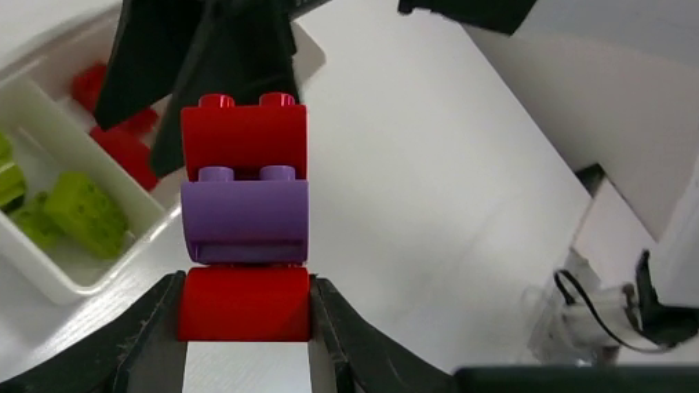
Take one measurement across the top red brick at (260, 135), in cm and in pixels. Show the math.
Actual span ≈ 3.2 cm
Edge pixels: (182, 137), (306, 135)
Span in pixels = √((306 - 182)² + (137 - 135)²) = 124 px
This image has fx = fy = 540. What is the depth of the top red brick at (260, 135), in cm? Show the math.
Distance = focal length × actual span / span in pixels = 540 × 3.2 / 124 = 13.9 cm
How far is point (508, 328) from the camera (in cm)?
61.0
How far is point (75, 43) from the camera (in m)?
0.376
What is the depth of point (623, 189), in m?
0.845
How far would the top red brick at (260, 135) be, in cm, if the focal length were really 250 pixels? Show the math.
Distance = focal length × actual span / span in pixels = 250 × 3.2 / 124 = 6.5 cm
